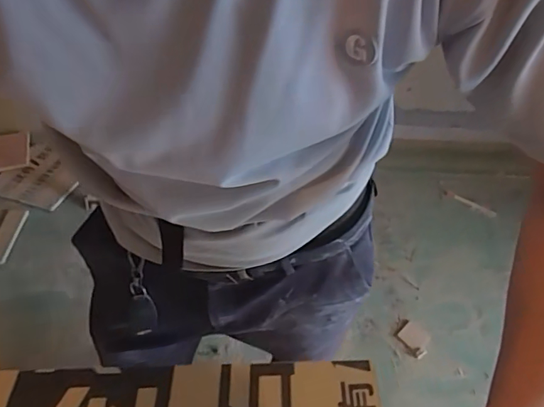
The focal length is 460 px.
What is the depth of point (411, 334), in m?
1.370
